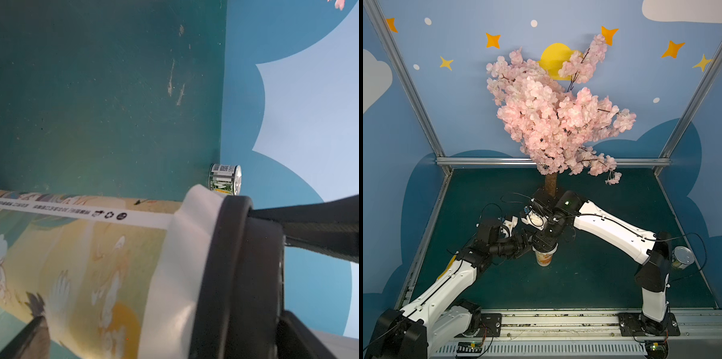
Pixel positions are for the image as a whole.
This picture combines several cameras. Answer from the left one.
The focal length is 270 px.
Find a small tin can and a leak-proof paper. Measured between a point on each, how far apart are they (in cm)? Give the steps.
Small tin can: at (224, 179), depth ~ 57.2 cm
Leak-proof paper: at (182, 280), depth ~ 8.2 cm
Gap across the image ~ 12.5 cm
Depth gap = 57.2 - 8.2 = 49.0 cm
Straight-line distance = sqrt(gap across the image**2 + depth gap**2) = sqrt(12.5**2 + 49.0**2) = 50.6 cm
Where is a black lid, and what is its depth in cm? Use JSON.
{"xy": [232, 280], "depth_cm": 8.0}
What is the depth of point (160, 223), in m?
0.10
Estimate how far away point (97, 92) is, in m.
0.27
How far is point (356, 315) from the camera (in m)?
0.61
